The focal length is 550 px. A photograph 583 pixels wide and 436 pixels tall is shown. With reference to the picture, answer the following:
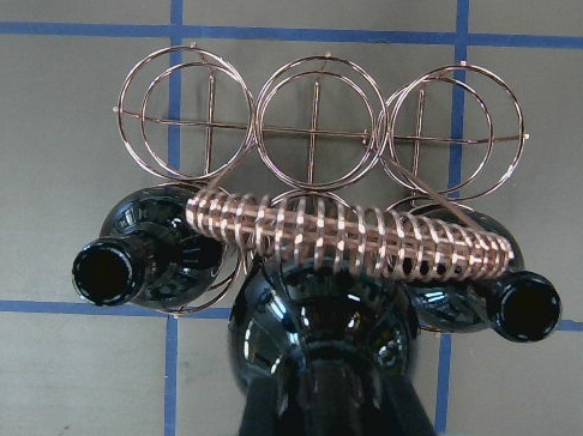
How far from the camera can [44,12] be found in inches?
18.02

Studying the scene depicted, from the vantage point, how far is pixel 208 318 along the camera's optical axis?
0.484 m

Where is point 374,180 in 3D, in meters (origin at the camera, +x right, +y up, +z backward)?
(0.070, 0.032, -0.466)

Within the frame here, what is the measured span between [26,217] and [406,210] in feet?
1.060

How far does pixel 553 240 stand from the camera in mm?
471

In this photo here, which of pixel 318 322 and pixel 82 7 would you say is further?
pixel 82 7

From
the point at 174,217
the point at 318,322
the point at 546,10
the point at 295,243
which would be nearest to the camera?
the point at 295,243

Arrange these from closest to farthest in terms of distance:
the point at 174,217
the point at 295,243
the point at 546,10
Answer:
the point at 295,243 → the point at 174,217 → the point at 546,10

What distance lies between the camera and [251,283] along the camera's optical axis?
0.211m

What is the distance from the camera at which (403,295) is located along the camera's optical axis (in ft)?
0.664

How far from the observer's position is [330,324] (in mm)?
180

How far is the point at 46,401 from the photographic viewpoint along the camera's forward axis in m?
0.496

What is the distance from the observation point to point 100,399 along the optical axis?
0.494 m

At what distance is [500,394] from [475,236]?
38.0 cm

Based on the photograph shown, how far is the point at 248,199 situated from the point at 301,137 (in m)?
0.314

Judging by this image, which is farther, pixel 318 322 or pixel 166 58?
pixel 166 58

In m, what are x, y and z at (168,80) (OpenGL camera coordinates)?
(-0.103, 0.115, -0.462)

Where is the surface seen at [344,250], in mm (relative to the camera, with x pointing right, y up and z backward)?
(15, -9, -154)

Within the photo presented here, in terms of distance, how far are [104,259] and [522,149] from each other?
0.342m

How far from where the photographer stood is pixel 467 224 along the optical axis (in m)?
0.323

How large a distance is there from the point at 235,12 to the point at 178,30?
50 millimetres

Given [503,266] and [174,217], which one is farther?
[174,217]

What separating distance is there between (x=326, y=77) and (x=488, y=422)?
330 mm
